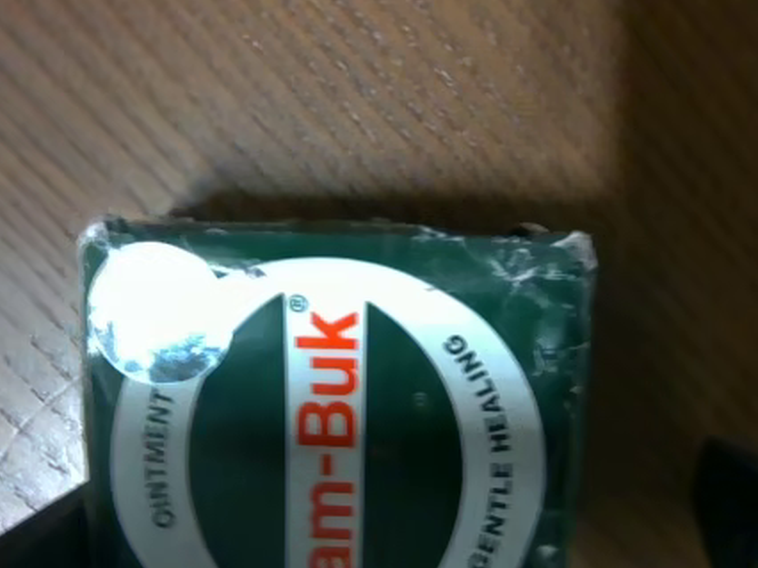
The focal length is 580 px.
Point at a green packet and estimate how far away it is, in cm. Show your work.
Pixel: (337, 367)
Opposite edges: (85, 418), (580, 425)
Apparent size = sqrt((580 - 85)**2 + (425 - 418)**2) = 495 px
Real size ~ 6.1 cm
Depth = focal length * real size / apparent size = 580 * 6.1 / 495 = 7.1 cm
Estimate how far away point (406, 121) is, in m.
0.089
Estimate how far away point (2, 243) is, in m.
0.092
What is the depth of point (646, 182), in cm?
9.0
